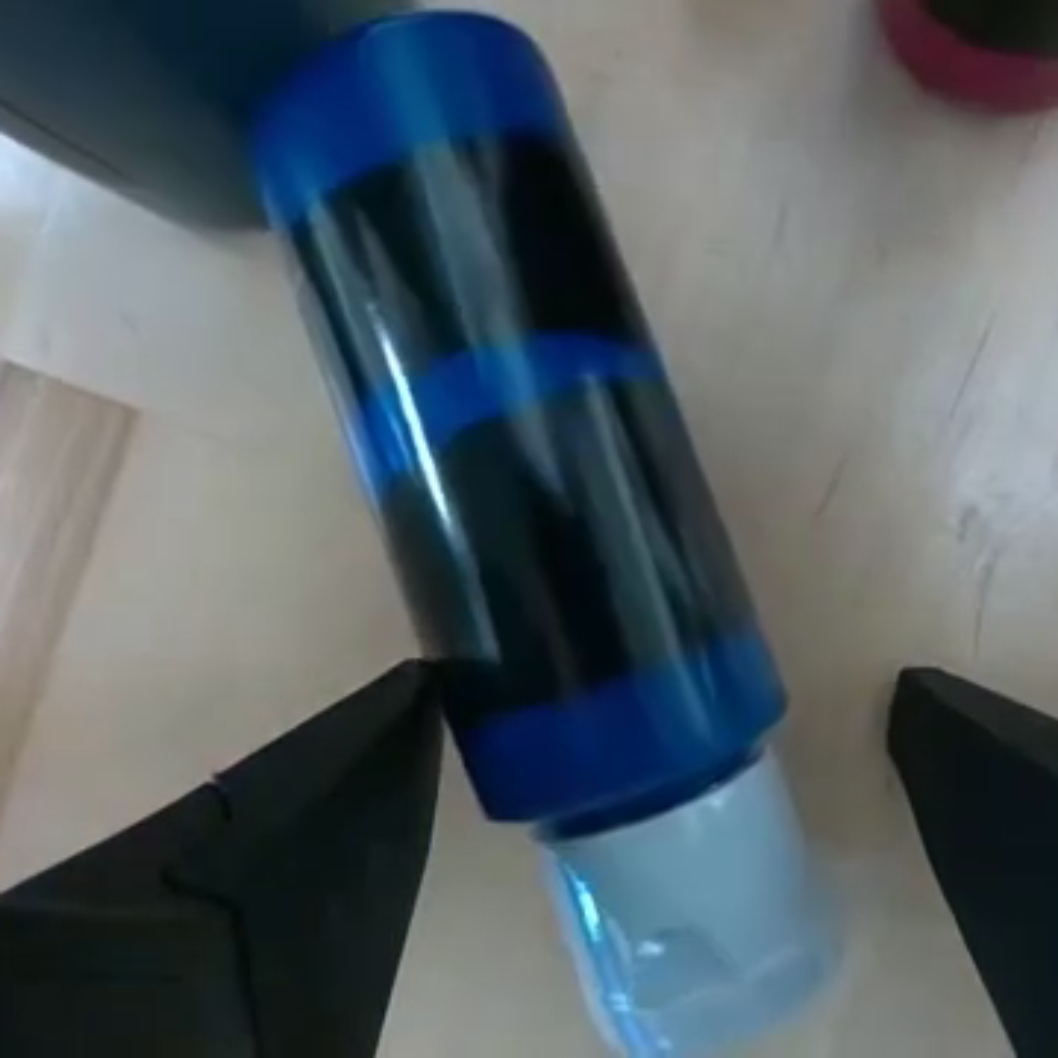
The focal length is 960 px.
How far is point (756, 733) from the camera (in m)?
0.094
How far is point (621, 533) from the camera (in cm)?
8.9
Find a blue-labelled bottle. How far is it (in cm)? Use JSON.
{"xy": [536, 489], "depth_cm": 8.8}
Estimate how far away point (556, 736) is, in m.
0.090
